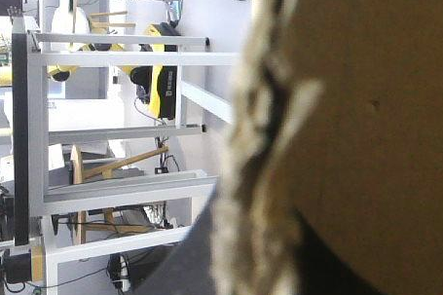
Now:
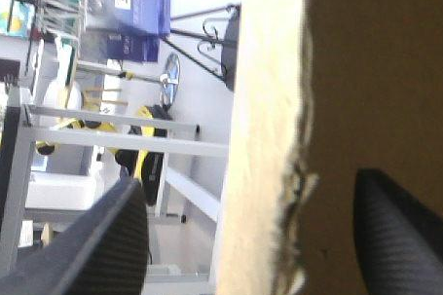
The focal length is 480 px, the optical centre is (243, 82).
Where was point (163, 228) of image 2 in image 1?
[185, 138]
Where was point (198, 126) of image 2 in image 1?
[207, 38]
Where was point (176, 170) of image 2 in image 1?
[191, 83]
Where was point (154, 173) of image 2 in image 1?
[170, 89]
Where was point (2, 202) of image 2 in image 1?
[24, 129]
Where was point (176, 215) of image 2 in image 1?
[196, 125]
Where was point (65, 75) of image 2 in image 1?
[67, 0]
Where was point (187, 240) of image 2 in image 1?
[209, 147]
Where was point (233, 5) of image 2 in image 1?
out of view
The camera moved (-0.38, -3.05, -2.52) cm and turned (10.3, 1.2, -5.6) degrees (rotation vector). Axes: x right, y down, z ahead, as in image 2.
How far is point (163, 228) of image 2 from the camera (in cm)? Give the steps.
In image 1: (185, 138)
Lens distortion: small
With the camera's turn undone = (185, 138) rotated by (-10.3, -1.2, 5.6) degrees = (163, 222)
Shift in y = 222 - 228 = -6 px, too small to triangulate
Depth: about 354.4 cm
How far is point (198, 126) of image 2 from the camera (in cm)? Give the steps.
In image 1: (207, 38)
Lens distortion: small
With the camera's turn undone = (207, 38) rotated by (-10.3, -1.2, 5.6) degrees = (197, 121)
Shift in y = 121 - 126 = -5 px, too small to triangulate
Depth: about 352.3 cm
